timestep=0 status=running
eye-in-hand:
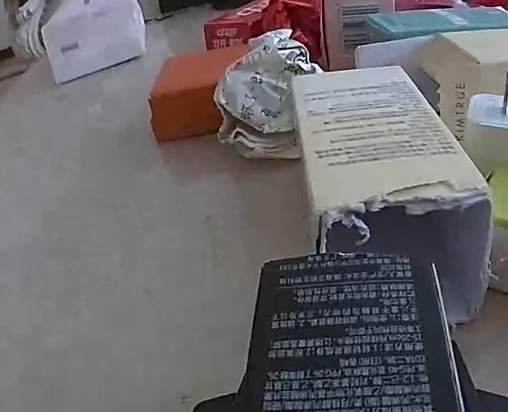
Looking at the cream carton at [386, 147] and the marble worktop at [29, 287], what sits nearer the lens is the cream carton.
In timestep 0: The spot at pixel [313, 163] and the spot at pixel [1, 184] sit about 23.2 cm from each other.
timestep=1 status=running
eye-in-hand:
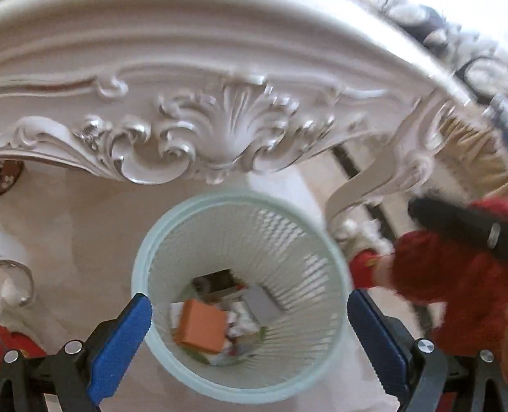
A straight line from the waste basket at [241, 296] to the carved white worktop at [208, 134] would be 29.5 cm long.
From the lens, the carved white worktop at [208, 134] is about 20.7 cm away.
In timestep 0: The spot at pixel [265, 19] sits 28.6 cm from the camera.
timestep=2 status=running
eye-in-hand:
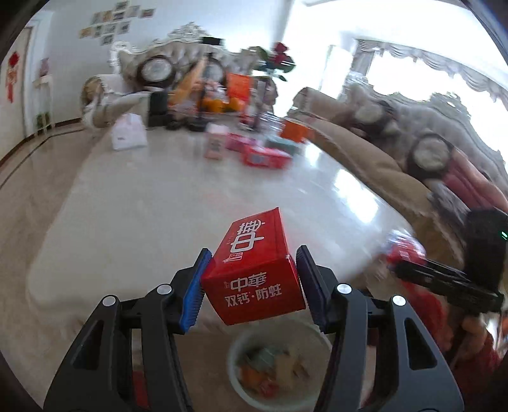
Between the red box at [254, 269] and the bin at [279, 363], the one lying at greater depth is the bin.
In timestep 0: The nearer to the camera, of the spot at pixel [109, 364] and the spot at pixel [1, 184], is the spot at pixel [109, 364].
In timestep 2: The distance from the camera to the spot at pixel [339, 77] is 270.5 cm.
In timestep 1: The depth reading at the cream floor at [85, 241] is 43.2 cm.
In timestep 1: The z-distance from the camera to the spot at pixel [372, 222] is 59.7 cm.
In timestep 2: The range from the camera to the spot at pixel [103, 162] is 34.1 cm.
